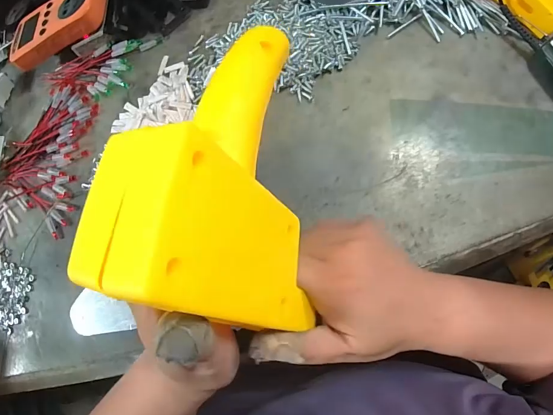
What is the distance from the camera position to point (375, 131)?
0.317m

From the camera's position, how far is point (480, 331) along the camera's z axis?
21.2 centimetres

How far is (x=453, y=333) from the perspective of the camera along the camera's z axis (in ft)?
0.695

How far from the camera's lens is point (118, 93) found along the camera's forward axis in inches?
13.87

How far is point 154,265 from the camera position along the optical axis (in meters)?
0.102

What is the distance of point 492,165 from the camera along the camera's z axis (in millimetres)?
303

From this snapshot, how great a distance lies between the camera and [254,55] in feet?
0.576

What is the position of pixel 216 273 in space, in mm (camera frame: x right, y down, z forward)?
(-23, 24, 137)

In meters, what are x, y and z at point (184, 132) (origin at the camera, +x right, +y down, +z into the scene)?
(-0.029, -0.023, 0.113)

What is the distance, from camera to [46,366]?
0.321 meters

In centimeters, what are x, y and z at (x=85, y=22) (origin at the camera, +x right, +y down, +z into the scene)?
(-20.8, -18.7, 31.4)

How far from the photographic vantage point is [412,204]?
303mm
